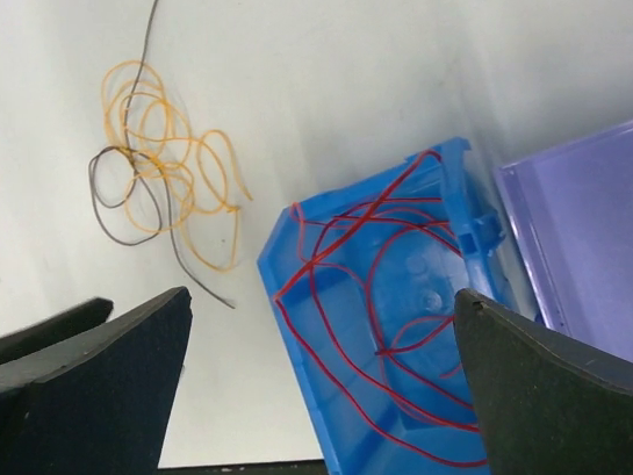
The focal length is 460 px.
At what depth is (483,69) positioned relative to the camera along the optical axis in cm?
33.9

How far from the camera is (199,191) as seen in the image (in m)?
0.49

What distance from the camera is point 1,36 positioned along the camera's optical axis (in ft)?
2.08

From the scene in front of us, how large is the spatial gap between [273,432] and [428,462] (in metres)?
0.20

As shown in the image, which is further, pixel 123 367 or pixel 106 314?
pixel 106 314

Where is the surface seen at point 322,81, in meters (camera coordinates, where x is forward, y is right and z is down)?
(0.405, 0.005, -0.139)

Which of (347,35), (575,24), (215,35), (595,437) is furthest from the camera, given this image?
(215,35)

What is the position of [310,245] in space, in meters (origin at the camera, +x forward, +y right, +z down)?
(0.364, -0.005, 0.007)

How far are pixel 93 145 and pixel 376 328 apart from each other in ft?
1.38

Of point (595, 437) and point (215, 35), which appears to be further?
point (215, 35)

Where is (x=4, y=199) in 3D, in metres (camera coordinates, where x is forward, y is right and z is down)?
(0.689, -0.473, -0.058)

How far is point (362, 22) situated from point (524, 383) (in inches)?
13.96

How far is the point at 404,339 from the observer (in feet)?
1.30

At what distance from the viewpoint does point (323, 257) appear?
1.213ft

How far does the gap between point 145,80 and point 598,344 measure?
50.7 centimetres

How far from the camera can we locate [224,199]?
478 mm

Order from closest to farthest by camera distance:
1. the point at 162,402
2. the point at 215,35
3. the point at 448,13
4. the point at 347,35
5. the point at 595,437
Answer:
the point at 595,437, the point at 162,402, the point at 448,13, the point at 347,35, the point at 215,35

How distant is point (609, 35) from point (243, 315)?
399 millimetres

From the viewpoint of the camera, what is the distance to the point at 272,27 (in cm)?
42.3

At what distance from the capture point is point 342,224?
39.4cm

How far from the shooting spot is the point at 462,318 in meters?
0.14

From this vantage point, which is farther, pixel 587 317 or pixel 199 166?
pixel 199 166

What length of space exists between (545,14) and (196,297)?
0.42 m
